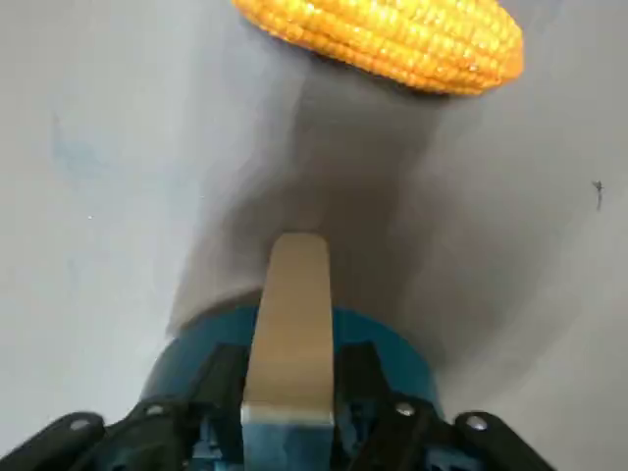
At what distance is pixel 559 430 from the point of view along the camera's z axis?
0.343 metres

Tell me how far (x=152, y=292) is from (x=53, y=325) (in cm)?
8.8

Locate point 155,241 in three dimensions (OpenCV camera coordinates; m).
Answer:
(-0.104, 0.001, 0.243)

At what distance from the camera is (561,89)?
0.193 metres

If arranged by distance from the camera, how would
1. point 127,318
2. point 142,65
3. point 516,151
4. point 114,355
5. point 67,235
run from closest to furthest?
point 142,65 → point 516,151 → point 67,235 → point 127,318 → point 114,355

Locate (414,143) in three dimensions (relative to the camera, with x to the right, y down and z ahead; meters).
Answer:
(0.054, -0.053, 0.209)

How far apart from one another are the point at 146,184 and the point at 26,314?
0.153 metres

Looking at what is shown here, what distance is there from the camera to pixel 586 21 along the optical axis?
178 millimetres

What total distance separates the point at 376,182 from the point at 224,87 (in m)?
0.097

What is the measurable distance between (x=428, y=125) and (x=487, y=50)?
54 mm

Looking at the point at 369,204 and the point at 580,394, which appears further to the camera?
the point at 580,394

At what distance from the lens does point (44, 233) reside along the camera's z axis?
0.240 metres

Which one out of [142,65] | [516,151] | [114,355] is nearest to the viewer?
[142,65]

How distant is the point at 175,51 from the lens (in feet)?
0.610

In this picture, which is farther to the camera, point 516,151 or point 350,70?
point 516,151

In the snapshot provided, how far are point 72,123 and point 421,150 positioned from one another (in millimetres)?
192

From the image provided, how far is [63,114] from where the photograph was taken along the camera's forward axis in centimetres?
20.2

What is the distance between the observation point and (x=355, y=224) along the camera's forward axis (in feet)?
0.772

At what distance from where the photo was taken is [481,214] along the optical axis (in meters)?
0.231

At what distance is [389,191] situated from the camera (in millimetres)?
224

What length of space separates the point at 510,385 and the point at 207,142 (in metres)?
0.299

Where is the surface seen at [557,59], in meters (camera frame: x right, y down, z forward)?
(0.119, -0.089, 0.186)

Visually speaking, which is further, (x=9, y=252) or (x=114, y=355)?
(x=114, y=355)
